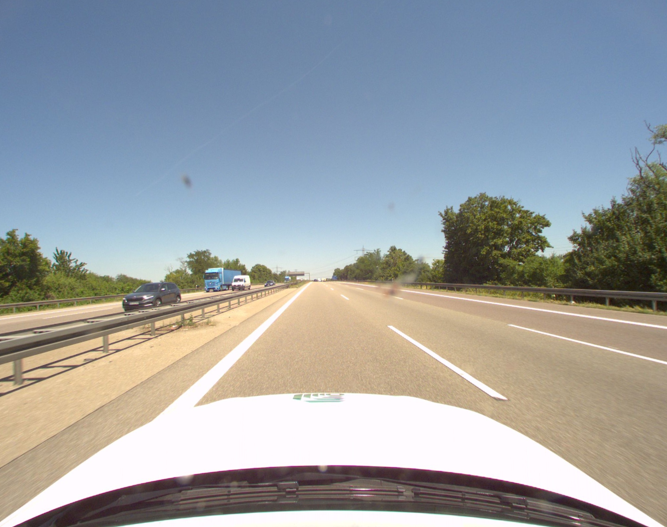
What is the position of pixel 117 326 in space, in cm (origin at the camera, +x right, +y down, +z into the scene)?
(-461, 132, 639)

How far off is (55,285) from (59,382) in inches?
1522

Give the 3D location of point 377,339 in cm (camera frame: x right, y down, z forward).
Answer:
(106, 184, 777)

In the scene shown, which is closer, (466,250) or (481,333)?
(481,333)

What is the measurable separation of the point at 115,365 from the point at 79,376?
27.4 inches

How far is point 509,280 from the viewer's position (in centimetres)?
3025

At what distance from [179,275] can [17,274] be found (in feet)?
117

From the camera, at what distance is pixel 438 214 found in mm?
38488

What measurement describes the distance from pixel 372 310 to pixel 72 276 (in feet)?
144

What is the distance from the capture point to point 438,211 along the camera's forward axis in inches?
1505

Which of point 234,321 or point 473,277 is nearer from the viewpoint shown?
point 234,321

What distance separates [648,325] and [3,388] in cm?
1507

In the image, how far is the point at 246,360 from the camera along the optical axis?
570cm

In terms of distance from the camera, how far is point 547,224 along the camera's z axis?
105ft

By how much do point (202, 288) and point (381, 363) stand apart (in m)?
61.6

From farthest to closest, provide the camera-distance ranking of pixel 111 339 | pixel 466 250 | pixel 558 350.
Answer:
pixel 466 250, pixel 111 339, pixel 558 350

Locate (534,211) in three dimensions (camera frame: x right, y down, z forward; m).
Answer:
(20.04, -5.12, 33.36)

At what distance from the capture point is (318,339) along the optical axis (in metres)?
7.70

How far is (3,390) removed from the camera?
4.22 metres

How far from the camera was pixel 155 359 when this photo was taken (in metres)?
5.86

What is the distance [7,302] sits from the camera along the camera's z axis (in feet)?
78.1

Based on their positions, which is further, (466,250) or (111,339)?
(466,250)

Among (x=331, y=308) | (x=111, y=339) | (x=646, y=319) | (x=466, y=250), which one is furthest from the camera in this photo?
(x=466, y=250)
